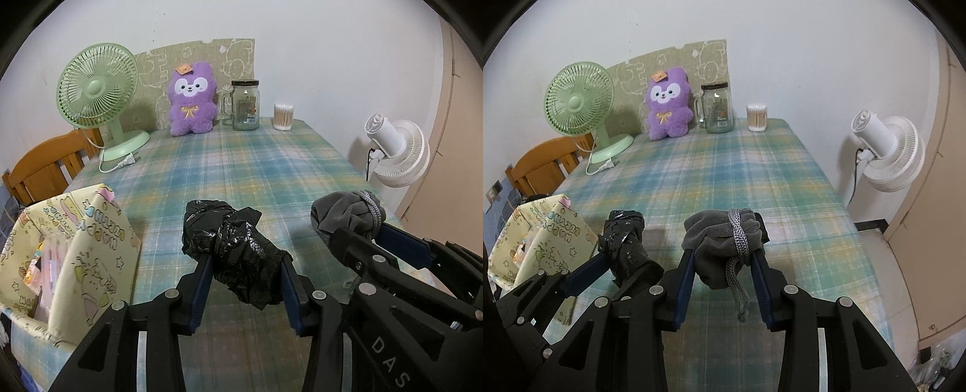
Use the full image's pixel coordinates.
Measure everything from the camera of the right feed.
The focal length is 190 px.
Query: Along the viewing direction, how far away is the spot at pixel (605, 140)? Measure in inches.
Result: approx. 19.2 in
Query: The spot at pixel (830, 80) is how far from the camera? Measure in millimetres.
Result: approx. 436 mm
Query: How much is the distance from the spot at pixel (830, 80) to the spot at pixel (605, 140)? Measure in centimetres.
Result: approx. 77.3 cm
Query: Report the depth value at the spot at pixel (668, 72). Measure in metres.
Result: approx. 0.430 m
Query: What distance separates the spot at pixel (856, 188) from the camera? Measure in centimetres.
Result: approx. 54.2 cm
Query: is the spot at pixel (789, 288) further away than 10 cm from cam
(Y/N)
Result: N
